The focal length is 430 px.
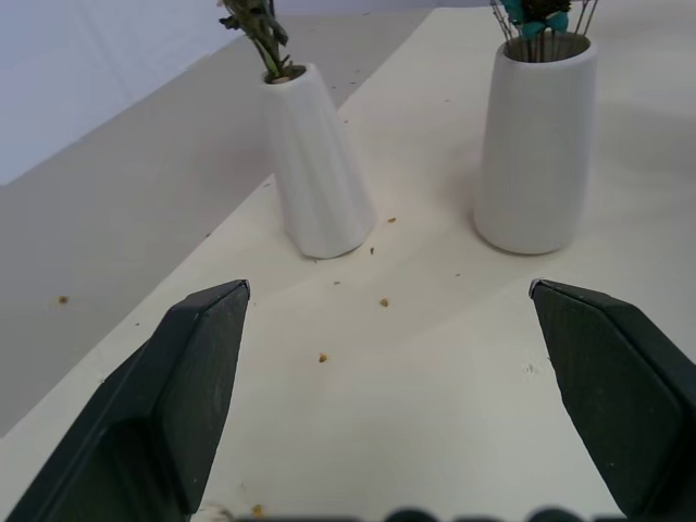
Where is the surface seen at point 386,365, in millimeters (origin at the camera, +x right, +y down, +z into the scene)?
(25, 64, 267)

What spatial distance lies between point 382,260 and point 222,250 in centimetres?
14.2

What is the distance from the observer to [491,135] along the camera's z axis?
272 millimetres

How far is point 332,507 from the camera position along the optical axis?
21.4cm

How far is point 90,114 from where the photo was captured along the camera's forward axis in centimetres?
65.4

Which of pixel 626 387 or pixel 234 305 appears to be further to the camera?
pixel 234 305

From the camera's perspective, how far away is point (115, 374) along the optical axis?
6.4 cm

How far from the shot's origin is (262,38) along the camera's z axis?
0.255 meters

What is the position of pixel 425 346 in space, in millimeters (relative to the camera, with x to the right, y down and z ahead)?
(50, 53, 272)

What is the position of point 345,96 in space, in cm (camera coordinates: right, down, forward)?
(-0.2, -21.9, 55.8)

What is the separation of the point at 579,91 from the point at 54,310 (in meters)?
0.413

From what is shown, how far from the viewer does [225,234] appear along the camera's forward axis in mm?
390

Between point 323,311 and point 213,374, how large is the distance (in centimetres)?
22.9

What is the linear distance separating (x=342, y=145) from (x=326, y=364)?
151 millimetres

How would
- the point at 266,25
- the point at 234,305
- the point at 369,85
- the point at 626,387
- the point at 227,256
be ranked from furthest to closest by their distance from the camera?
the point at 369,85 > the point at 227,256 > the point at 266,25 > the point at 234,305 > the point at 626,387

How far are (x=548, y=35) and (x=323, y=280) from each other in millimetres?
213

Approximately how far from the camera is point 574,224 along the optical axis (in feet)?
0.951

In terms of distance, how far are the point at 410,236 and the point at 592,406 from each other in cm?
27.2

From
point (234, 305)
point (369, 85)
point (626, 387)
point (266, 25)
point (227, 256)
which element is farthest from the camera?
point (369, 85)

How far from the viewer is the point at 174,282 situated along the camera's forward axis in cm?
35.5

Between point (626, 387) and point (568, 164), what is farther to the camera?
point (568, 164)

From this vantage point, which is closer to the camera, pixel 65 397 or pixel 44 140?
pixel 65 397

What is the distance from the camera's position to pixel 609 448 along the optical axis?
73 mm
